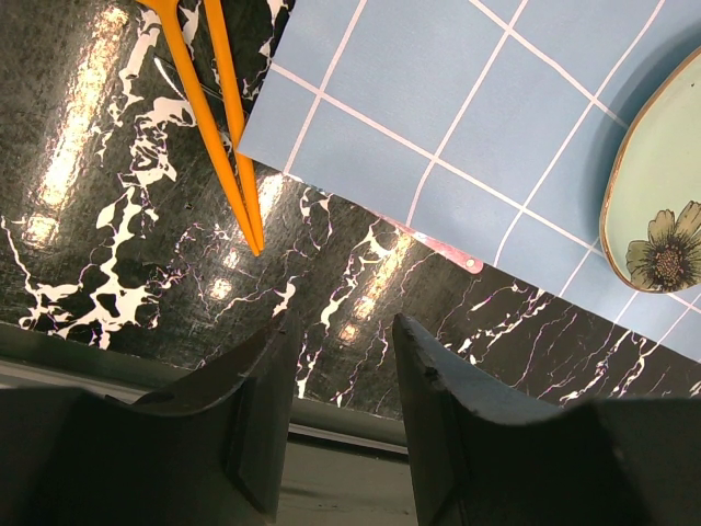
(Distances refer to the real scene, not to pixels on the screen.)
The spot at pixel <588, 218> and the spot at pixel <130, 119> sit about 313 mm from each other.
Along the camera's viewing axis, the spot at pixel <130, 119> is 211 mm out.
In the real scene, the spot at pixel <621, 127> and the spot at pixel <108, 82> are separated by 317 mm, point to point.
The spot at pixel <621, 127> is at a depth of 294 mm.
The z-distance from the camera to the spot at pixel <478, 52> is 243 mm.
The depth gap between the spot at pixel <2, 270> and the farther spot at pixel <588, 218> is 97 mm.
